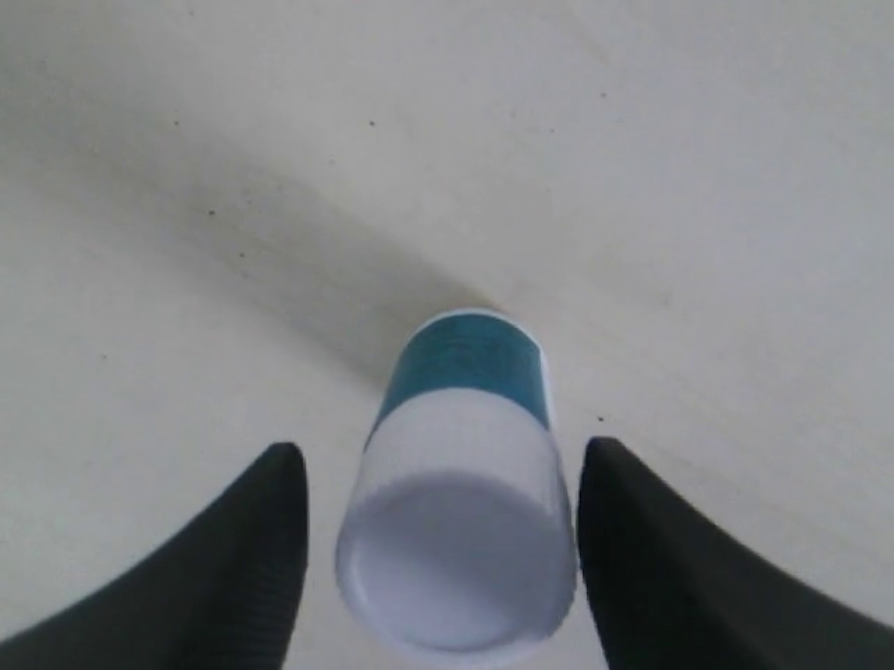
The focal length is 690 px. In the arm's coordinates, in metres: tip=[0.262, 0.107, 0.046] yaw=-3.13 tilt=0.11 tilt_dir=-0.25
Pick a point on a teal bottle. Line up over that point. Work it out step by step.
Teal bottle: at (465, 419)
Where the gripper would land: (441, 488)
Offset right in the picture ≈ 0.004 m
Offset up in the picture ≈ 0.017 m
Picture right, in the arm's axes = (cos(yaw), sin(yaw)) = (cos(-3.13), sin(-3.13)) = (-1.000, -0.012)
Picture up, in the arm's axes = (-sin(yaw), cos(yaw)) = (0.012, -1.000)
Move = offset right * picture right + offset up * picture up = 0.004 * (-1.000, -0.012) + 0.017 * (0.012, -1.000) = (-0.004, -0.017) m
Goal = tip + move = (0.262, 0.107) + (-0.004, -0.017) = (0.258, 0.090) m
Length of the move = sqrt((-0.004)^2 + (-0.017)^2) = 0.017 m
Lined up before moving (within 0.02 m)? 0.017 < 0.02, so yes
